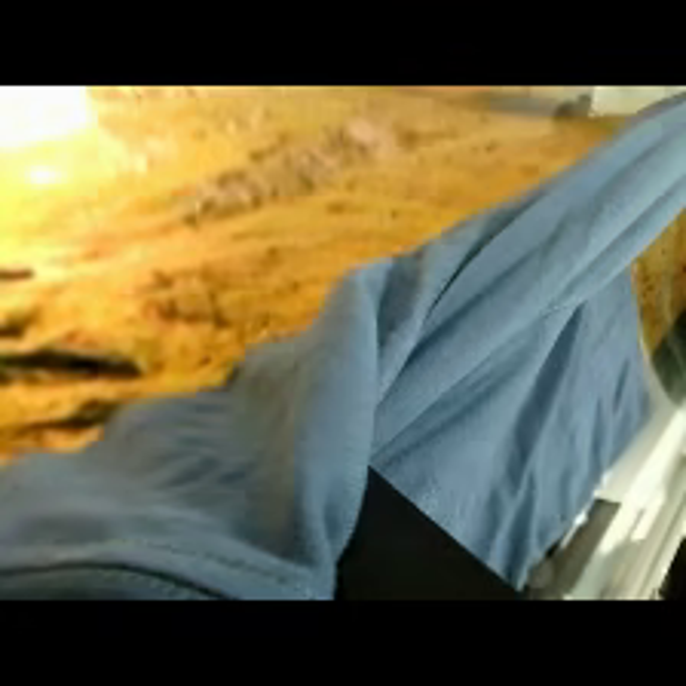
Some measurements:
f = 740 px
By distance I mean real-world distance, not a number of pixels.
dist the spot at pixel (663, 372) to the spot at pixel (488, 142): 42.7 cm
d(the spot at pixel (200, 105), the spot at pixel (580, 142)): 39.2 cm
the spot at pixel (614, 512) observed depth: 71.2 cm
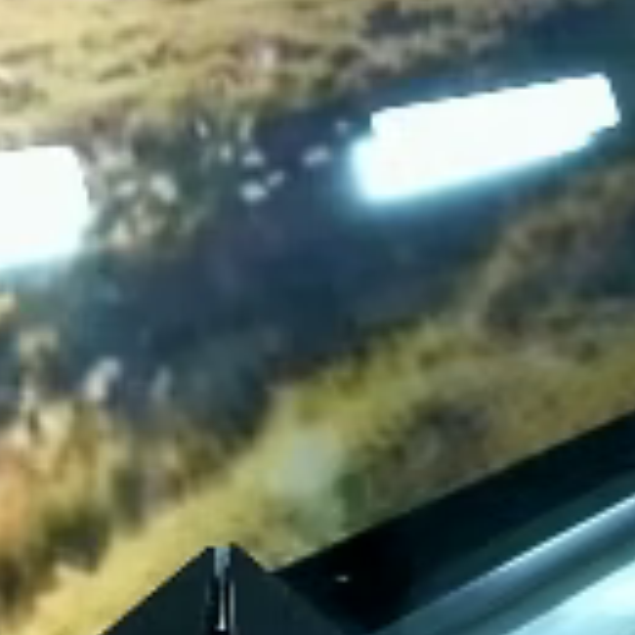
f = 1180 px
dist the spot at pixel (217, 227) to the spot at pixel (207, 490): 10.4 cm
d(the spot at pixel (61, 188), the spot at pixel (21, 554)): 13.2 cm
the spot at pixel (61, 188) observed depth: 42.4 cm
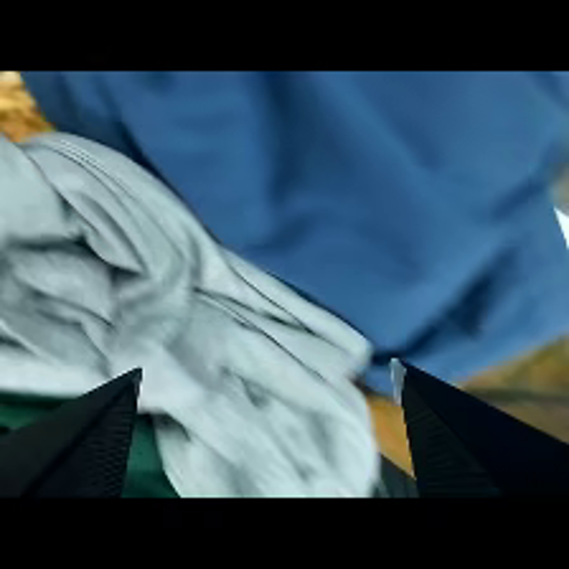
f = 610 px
dist the spot at pixel (54, 222) to the spot at pixel (425, 110): 19.1 cm
d(the spot at pixel (207, 184), the spot at pixel (237, 415)): 13.3 cm
the spot at pixel (306, 428) observed depth: 35.6 cm
